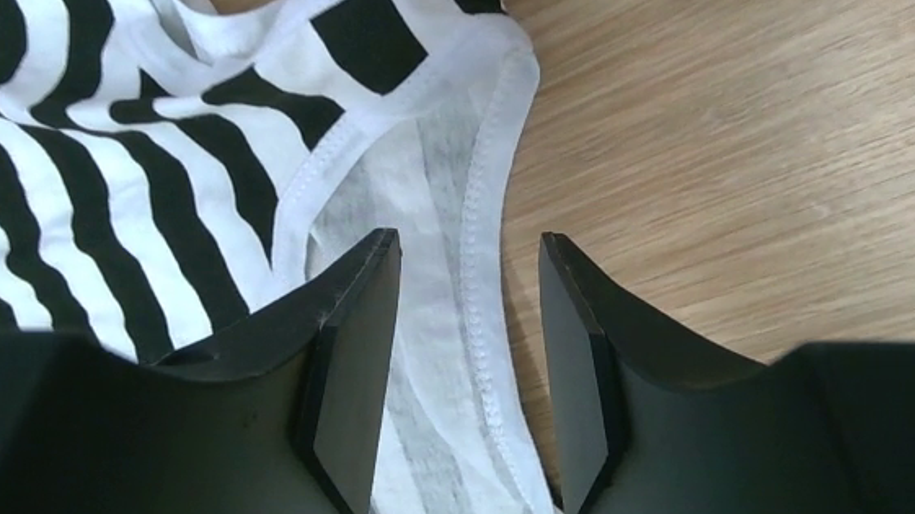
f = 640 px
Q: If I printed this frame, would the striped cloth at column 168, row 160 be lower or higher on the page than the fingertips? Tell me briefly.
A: In the frame, the striped cloth at column 168, row 160 appears higher than the fingertips.
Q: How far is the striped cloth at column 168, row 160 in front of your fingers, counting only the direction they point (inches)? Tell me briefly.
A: Roughly 2.4 inches ahead of the tips.
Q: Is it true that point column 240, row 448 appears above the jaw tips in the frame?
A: No.
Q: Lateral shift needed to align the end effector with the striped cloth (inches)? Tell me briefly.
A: It's 4.1 inches left.
